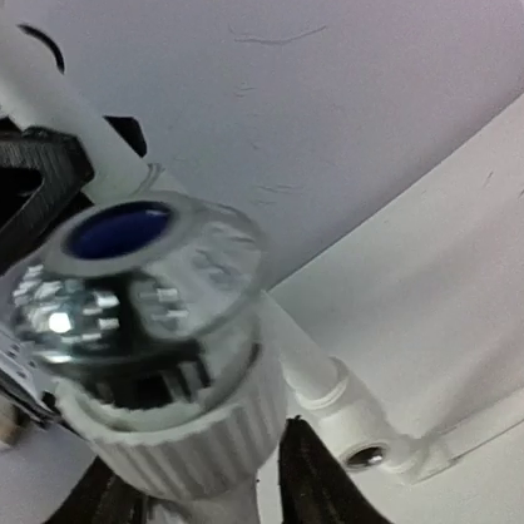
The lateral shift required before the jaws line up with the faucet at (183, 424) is 0.6 cm to the left.
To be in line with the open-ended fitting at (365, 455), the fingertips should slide 8.5 cm to the right.
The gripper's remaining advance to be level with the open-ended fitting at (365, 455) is 6.9 cm.
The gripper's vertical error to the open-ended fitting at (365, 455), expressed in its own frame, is 12.4 cm down.
